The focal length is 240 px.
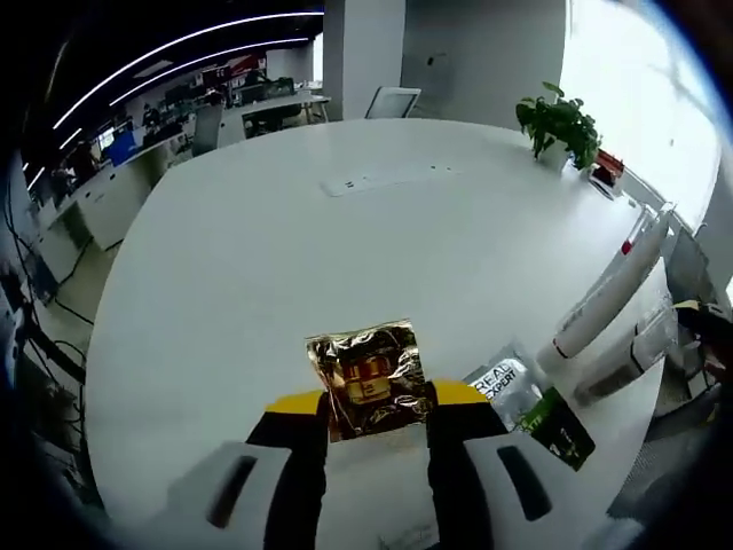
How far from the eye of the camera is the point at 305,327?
211 mm

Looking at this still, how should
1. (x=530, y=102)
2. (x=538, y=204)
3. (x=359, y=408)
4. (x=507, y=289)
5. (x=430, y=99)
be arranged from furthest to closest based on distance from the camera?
(x=430, y=99) → (x=530, y=102) → (x=538, y=204) → (x=507, y=289) → (x=359, y=408)

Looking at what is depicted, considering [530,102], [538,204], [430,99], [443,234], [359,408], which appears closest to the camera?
[359,408]

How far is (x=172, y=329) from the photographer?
193 millimetres

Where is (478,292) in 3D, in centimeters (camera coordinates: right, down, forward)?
(11.4, 2.0, 24.4)

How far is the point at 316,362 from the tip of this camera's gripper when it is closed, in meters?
0.028

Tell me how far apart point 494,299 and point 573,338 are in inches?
4.08

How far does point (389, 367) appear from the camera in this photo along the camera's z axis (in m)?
0.122

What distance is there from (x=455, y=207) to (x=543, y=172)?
0.535 meters

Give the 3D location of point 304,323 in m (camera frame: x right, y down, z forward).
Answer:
(-0.063, 0.045, 0.214)

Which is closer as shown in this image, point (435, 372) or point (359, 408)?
point (359, 408)

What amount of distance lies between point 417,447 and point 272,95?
382.1 centimetres

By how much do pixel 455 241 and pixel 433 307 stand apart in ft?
0.378

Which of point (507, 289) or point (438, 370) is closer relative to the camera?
point (438, 370)

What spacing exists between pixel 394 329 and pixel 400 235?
0.629 feet

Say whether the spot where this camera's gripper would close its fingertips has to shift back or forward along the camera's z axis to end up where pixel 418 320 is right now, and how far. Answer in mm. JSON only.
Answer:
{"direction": "forward", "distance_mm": 95}

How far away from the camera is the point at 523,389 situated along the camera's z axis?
0.164 metres

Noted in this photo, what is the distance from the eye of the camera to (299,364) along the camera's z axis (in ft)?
0.609

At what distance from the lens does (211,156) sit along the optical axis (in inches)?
23.43

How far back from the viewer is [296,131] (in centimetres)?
71.7

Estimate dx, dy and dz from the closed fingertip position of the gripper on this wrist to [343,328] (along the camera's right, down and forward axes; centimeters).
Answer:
(-2.4, -0.3, 8.7)

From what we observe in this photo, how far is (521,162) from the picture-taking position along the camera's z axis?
2.061ft

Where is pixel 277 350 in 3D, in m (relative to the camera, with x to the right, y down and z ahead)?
(-0.083, 0.066, 0.193)

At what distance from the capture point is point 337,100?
2187 millimetres

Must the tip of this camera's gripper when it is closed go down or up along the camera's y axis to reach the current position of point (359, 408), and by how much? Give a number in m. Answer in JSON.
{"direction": "down", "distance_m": 0.019}

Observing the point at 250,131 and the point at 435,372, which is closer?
the point at 435,372

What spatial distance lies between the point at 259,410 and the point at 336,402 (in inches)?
3.60
